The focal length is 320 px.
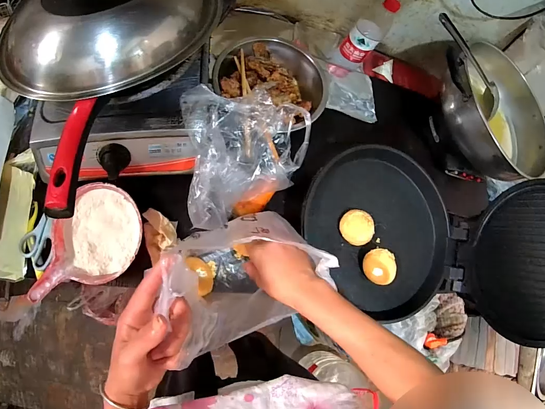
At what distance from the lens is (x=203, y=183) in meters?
0.412

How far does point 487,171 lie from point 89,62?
75.7 cm

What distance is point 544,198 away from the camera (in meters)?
0.459

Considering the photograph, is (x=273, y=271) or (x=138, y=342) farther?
(x=273, y=271)

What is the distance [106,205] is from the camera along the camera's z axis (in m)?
0.475

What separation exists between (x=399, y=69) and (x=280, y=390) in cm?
79.0

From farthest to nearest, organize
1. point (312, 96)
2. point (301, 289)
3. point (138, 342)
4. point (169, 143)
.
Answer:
point (312, 96)
point (169, 143)
point (301, 289)
point (138, 342)

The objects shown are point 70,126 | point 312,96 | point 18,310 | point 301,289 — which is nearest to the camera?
point 70,126

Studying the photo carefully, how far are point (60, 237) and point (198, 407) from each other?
1.160 feet

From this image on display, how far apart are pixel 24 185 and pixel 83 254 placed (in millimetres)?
184

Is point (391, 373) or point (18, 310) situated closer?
point (391, 373)

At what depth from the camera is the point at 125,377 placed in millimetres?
243

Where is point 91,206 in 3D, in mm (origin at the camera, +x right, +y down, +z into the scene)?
(-295, -6, 468)

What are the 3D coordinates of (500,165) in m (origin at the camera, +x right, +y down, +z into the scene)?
(0.454, -0.097, 0.530)

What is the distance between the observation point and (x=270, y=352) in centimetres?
59.9

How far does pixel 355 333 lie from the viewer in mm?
340

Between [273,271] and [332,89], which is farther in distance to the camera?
[332,89]

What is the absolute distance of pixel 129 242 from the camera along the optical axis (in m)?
0.475

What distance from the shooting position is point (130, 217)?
47.7cm

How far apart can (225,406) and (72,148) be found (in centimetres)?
31.2

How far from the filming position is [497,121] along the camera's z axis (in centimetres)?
68.7

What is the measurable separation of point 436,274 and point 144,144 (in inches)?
23.42

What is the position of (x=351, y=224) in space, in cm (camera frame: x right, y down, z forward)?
(13.5, 3.2, 54.0)
